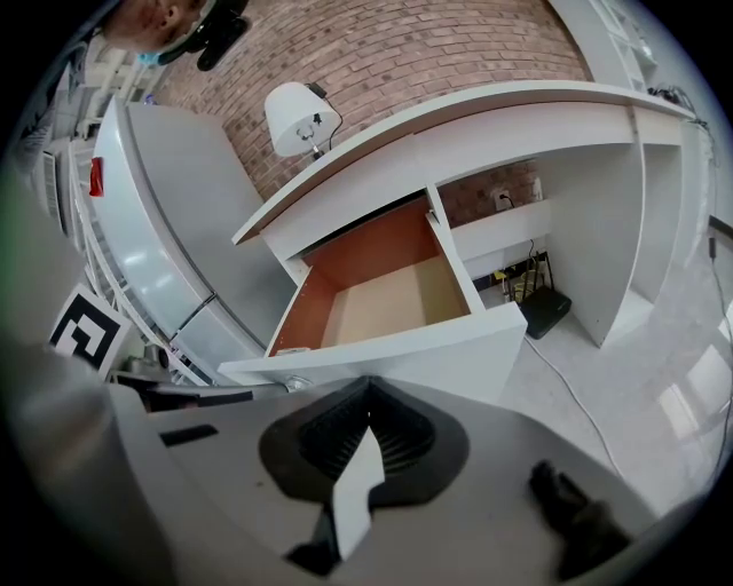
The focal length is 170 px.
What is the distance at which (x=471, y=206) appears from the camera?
0.709 metres

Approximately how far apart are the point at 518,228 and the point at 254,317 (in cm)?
103.8

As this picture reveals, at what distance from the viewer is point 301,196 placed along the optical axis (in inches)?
10.17

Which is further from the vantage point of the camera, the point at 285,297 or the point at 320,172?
the point at 285,297

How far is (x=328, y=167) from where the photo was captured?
18.8 centimetres

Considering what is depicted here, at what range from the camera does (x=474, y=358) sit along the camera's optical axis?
88 mm

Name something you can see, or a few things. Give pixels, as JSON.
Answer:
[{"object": "white desk", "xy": [514, 132]}, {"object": "brick wall", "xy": [401, 47]}, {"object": "lamp", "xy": [294, 115]}]

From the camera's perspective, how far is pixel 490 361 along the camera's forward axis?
0.289 feet

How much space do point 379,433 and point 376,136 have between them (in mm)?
269

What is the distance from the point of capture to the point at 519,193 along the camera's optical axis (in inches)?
24.88

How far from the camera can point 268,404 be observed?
0.201ft

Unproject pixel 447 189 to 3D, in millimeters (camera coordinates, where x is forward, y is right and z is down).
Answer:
(684, 355, -454)

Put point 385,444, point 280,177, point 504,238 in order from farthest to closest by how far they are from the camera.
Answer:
point 280,177 > point 504,238 > point 385,444

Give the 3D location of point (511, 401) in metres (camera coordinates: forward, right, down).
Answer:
(0.410, 0.466, 0.369)

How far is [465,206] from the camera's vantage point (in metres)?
0.712

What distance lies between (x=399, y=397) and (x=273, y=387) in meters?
0.121

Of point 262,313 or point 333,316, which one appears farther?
point 262,313

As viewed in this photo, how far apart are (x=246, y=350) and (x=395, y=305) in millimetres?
462
